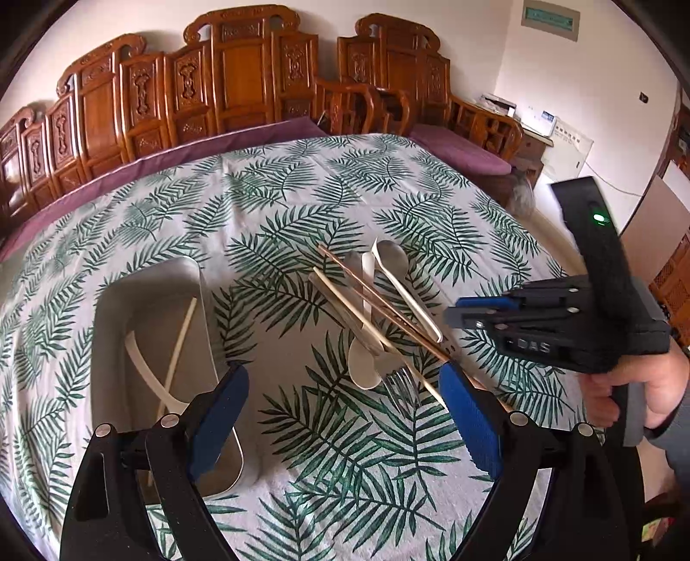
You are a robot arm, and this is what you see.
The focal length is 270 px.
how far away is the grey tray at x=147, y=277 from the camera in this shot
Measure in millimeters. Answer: Approx. 213 mm
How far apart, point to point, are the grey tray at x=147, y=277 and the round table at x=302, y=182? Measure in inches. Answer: Approx. 11.8 in
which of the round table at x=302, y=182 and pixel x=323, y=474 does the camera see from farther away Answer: The round table at x=302, y=182
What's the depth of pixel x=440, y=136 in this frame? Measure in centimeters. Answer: Approx. 103.7 cm
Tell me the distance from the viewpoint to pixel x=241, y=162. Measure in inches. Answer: Approx. 18.5 in
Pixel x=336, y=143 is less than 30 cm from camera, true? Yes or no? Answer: No
